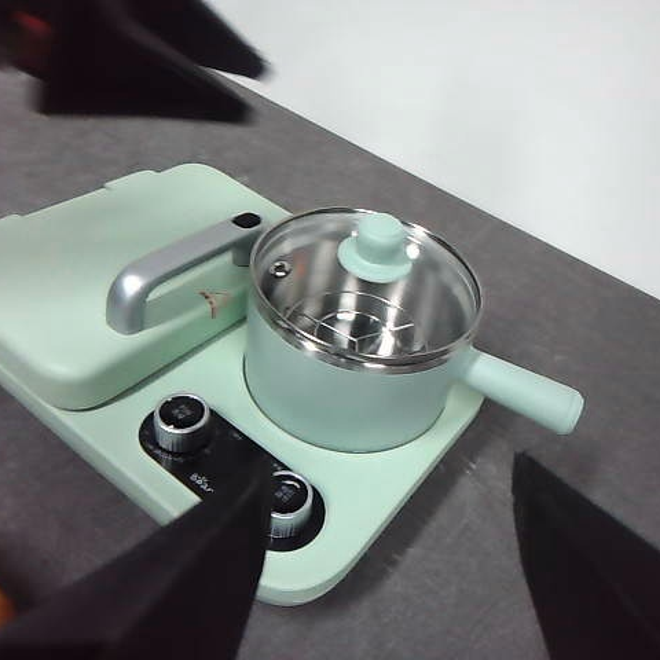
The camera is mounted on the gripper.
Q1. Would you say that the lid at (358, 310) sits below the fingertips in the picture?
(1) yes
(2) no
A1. 2

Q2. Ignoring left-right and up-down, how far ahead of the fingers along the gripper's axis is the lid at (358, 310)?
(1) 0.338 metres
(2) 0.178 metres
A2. 1

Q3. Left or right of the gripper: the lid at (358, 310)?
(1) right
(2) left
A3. 2

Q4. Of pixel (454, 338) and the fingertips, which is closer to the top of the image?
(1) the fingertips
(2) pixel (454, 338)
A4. 2

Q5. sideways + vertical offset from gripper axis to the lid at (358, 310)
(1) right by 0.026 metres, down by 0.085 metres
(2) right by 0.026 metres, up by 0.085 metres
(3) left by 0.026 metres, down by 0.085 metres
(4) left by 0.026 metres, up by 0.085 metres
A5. 3

